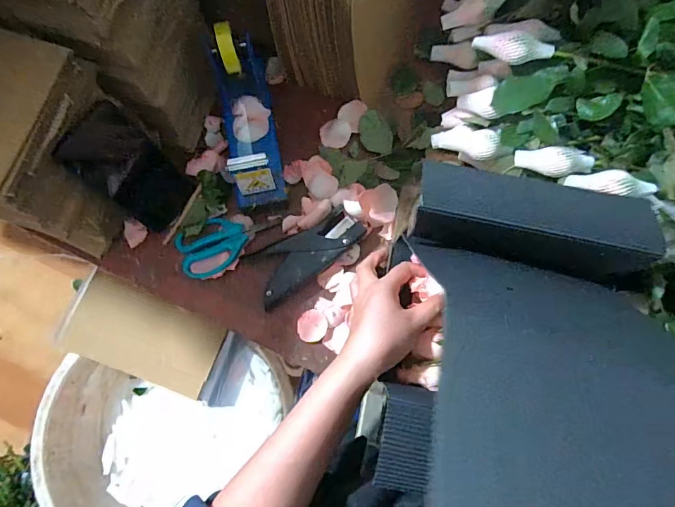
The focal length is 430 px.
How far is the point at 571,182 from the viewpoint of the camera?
45.3cm

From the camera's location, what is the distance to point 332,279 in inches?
20.60

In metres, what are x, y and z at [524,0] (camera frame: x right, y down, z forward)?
(0.214, -0.289, 0.487)

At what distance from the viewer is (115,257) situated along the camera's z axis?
0.540 m

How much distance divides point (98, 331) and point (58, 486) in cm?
56.9

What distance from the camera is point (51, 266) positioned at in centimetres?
140.7

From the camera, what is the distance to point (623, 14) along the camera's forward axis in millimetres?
461

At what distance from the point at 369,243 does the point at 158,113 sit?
287 millimetres

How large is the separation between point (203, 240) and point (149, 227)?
6.8cm

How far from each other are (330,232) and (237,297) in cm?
14.0

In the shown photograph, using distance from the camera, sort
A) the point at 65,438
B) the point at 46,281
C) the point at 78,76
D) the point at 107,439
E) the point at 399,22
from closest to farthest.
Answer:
the point at 78,76 → the point at 399,22 → the point at 65,438 → the point at 107,439 → the point at 46,281

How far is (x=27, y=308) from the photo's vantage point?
136.2 cm

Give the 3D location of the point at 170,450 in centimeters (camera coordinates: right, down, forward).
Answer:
(-42.2, 49.7, 108.6)

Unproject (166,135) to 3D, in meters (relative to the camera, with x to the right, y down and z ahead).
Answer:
(-0.200, -0.138, 0.502)

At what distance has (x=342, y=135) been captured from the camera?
56.1 cm

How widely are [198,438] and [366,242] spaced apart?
0.852 meters

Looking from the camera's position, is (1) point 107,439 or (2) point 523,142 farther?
(1) point 107,439

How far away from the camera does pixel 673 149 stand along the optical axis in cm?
43.2

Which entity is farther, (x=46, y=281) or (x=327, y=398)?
(x=46, y=281)

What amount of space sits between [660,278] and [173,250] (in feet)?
1.740

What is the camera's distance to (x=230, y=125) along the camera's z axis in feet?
1.757

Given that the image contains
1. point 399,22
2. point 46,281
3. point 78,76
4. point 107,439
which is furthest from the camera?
point 46,281
